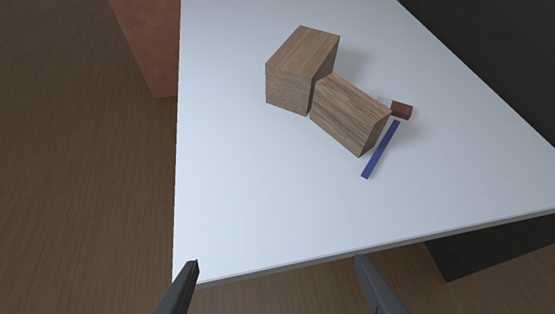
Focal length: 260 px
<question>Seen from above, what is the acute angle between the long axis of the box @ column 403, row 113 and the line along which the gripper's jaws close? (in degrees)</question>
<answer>27</answer>
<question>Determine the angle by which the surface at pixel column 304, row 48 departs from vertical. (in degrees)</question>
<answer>90</answer>
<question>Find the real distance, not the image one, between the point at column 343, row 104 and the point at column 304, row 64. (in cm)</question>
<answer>9.1</answer>
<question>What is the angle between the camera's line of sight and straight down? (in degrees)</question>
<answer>37</answer>
